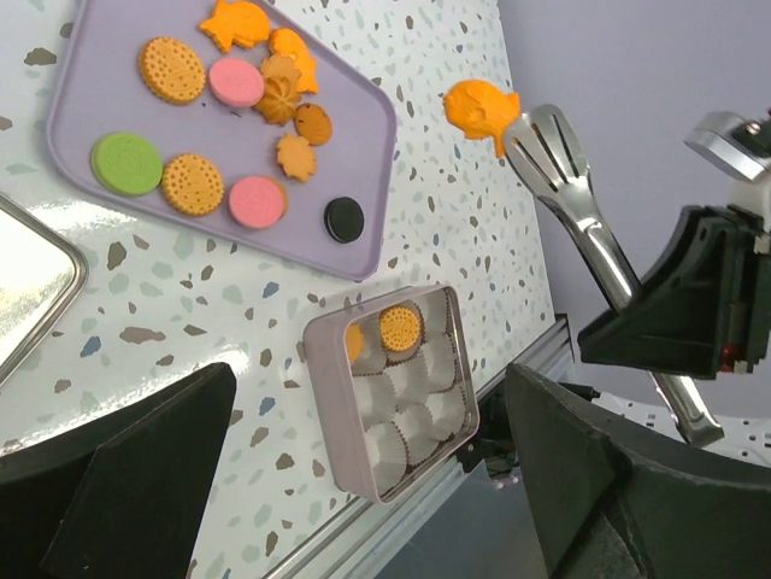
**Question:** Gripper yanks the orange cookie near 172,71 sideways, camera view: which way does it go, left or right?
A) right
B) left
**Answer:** A) right

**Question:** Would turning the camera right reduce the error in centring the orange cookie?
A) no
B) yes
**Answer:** A) no

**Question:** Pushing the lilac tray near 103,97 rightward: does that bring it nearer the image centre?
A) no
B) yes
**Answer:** B) yes

